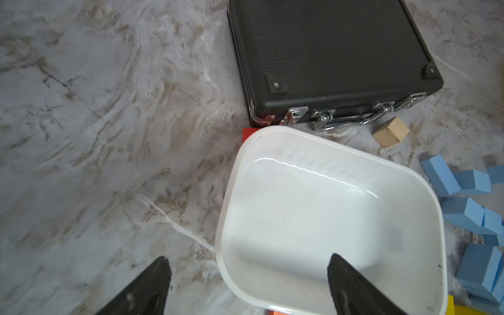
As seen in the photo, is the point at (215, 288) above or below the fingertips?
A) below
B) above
A
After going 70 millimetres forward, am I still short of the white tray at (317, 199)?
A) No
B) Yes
B
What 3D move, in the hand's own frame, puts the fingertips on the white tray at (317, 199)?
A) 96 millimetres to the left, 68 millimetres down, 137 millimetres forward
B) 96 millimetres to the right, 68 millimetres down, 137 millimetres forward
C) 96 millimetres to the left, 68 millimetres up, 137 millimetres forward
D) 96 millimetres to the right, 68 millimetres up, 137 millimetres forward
B
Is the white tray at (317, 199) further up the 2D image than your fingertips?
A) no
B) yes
B
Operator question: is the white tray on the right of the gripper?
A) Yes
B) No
A
